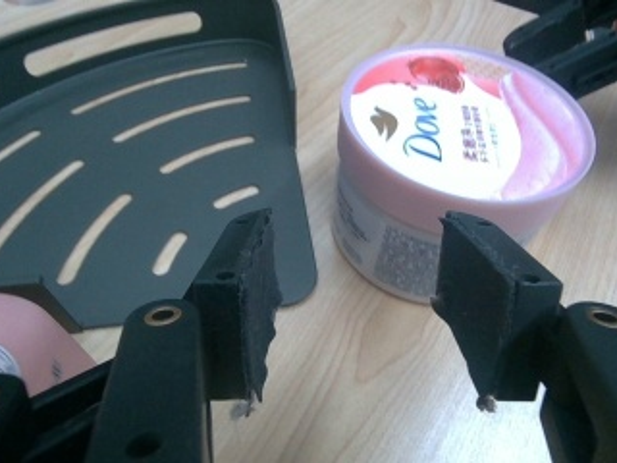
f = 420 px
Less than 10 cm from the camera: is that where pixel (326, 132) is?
nope
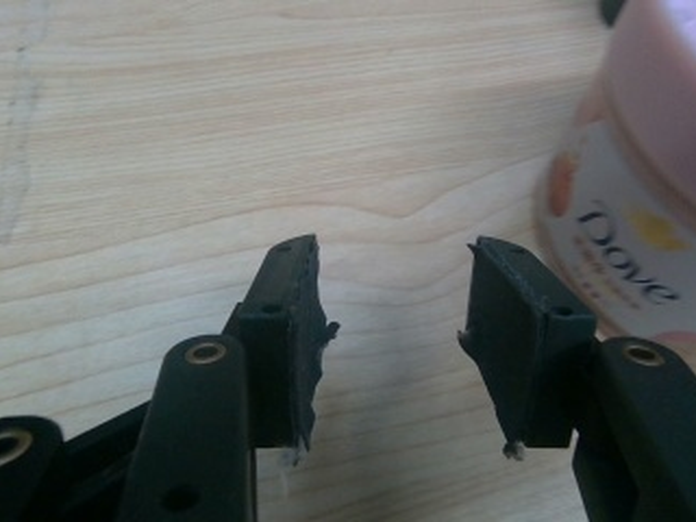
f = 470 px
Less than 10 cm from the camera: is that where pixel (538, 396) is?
yep
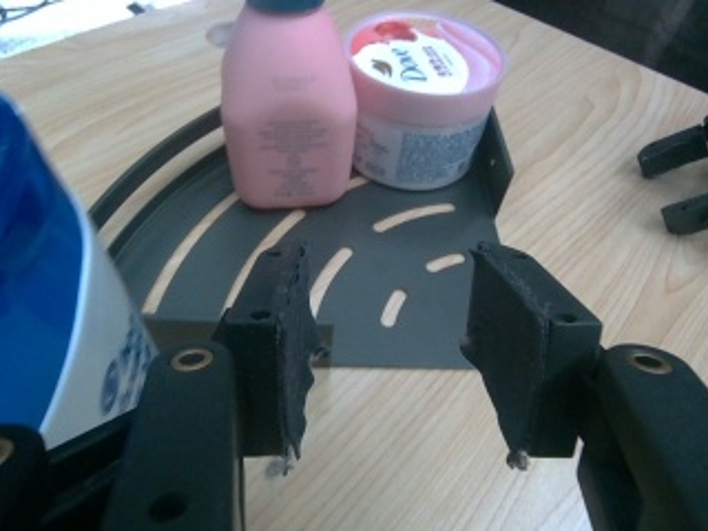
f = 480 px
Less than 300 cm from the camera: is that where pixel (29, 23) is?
yep
